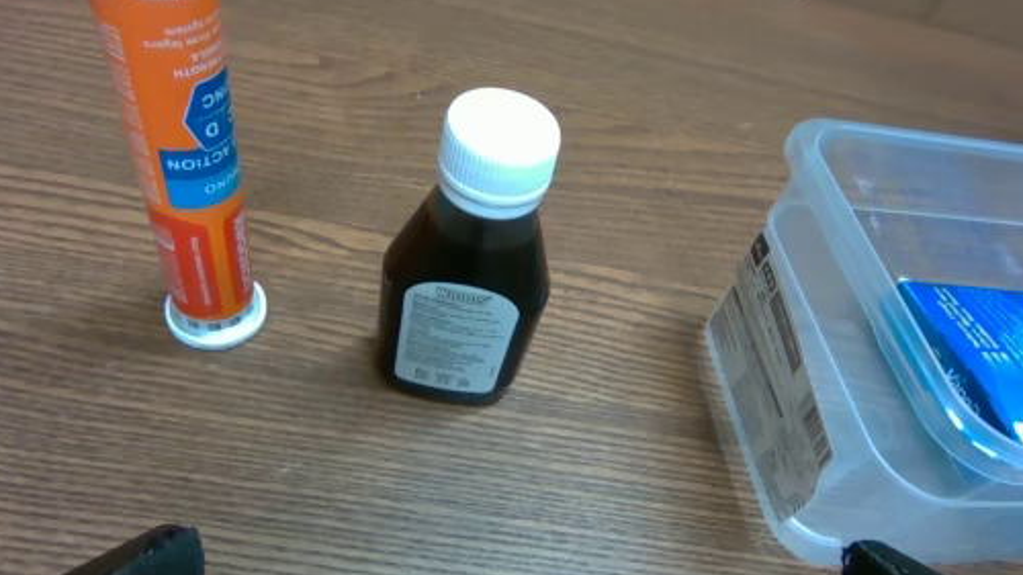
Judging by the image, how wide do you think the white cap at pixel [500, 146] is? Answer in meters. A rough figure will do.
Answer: It's about 0.03 m across.
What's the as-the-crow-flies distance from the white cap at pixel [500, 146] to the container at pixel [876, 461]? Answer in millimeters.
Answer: About 126 mm, straight-line.
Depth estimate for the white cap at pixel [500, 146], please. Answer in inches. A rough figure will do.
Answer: Roughly 6 in from the viewpoint.
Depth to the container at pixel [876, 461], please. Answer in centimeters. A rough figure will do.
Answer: About 17 cm from the camera.
